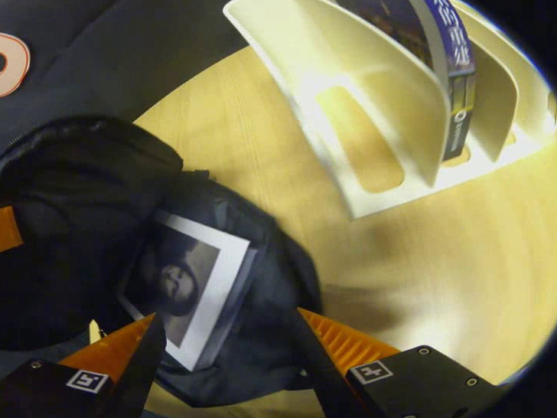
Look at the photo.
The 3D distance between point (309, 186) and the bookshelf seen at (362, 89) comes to 17 cm.
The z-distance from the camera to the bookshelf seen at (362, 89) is 27 cm.
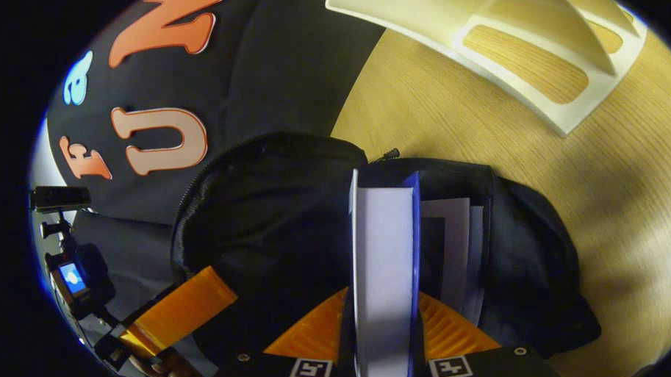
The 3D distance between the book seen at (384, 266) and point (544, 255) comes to 12 cm.
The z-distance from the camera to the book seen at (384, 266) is 12 cm.
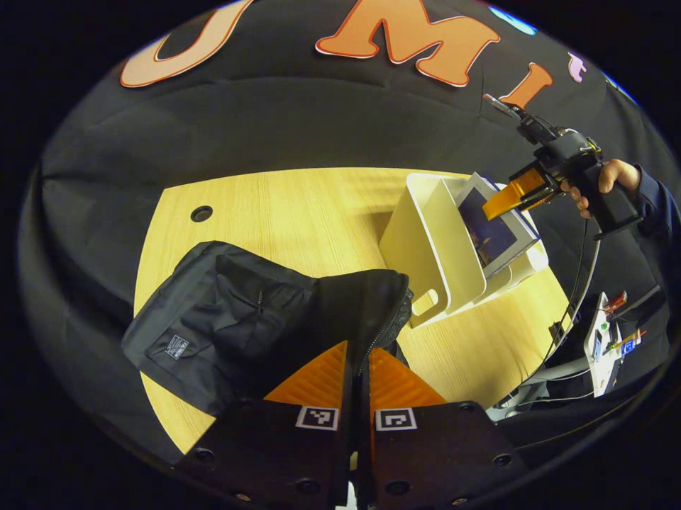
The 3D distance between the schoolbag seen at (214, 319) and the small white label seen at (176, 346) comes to 8 cm.
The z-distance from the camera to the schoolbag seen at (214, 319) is 29 cm.
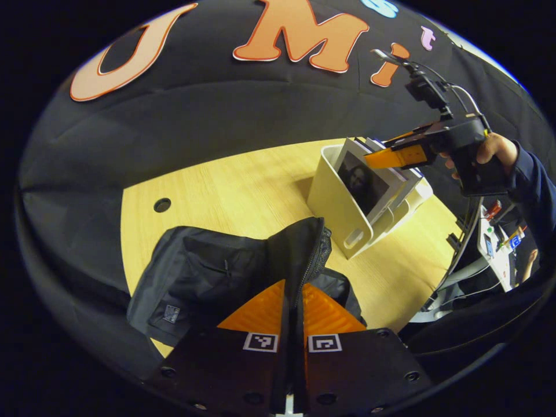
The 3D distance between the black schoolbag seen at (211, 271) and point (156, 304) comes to 14 cm.
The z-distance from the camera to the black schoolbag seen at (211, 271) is 31 cm.
